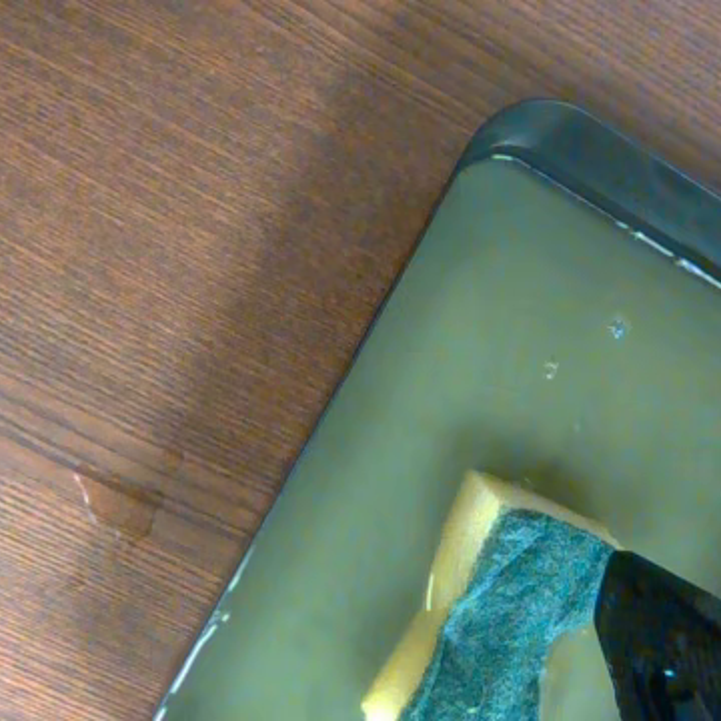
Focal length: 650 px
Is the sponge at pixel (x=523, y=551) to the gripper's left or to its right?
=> That's right.
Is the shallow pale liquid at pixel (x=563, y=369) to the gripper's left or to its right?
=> That's right.
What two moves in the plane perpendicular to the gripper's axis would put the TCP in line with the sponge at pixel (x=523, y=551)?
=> The sideways and vertical offset from the gripper's axis to the sponge at pixel (x=523, y=551) is 7.6 cm to the right and 7.1 cm down.
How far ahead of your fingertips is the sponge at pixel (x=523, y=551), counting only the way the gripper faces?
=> Around 8.6 cm to go.
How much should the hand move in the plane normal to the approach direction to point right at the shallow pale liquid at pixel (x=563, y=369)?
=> Move the gripper 10.0 cm to the right and 3.1 cm down.
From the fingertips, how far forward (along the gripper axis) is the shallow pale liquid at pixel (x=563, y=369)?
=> It's 13.4 cm.
